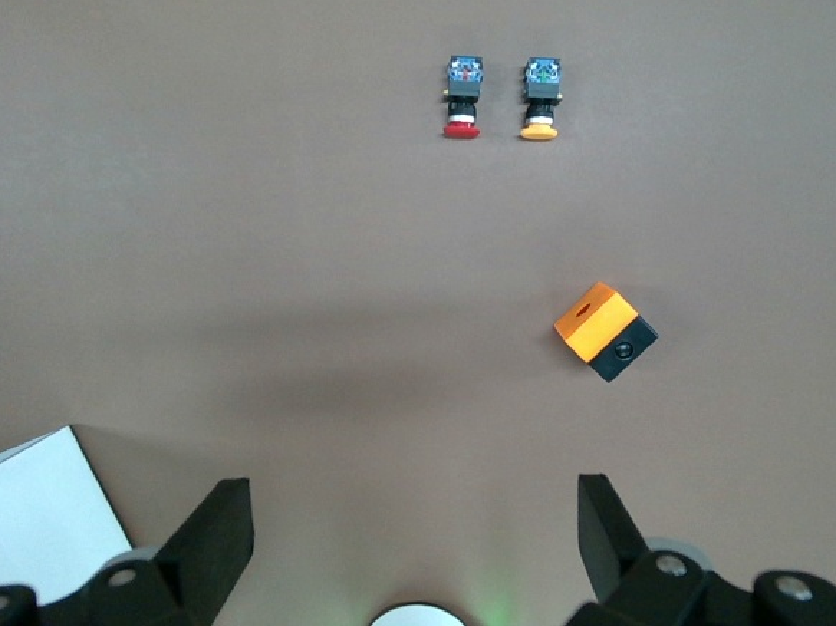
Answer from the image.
measured fingertip distance to the orange block near <606, 330>: 42.8cm
